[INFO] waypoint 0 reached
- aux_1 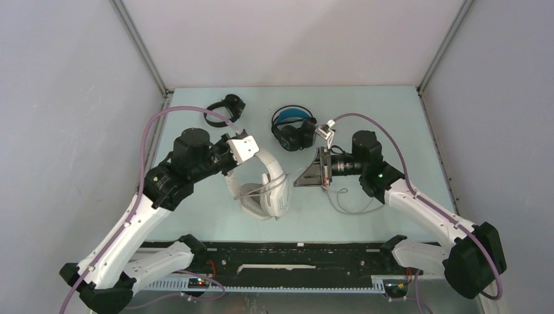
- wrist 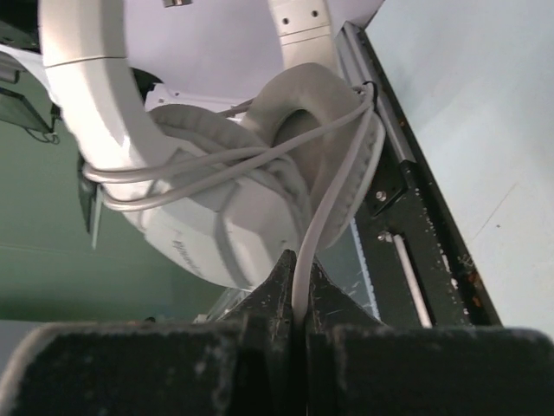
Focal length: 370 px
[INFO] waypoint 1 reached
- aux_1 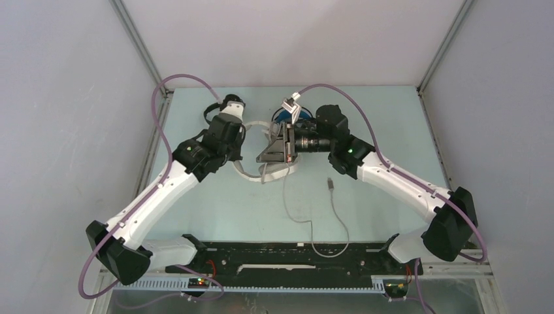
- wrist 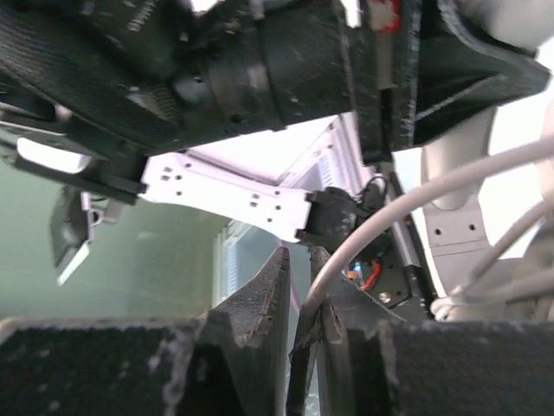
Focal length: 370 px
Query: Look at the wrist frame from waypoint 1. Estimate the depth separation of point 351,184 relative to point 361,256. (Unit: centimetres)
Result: Close to 10.5 centimetres.
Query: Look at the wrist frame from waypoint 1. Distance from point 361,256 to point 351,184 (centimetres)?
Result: roughly 15.4 centimetres
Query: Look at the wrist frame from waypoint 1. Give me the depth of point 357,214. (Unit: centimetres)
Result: The camera is 54.1 centimetres from point 357,214.
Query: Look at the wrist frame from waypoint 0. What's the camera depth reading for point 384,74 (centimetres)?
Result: 57.5 centimetres or so.
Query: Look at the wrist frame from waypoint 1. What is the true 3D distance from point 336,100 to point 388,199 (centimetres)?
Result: About 43.3 centimetres, straight-line.
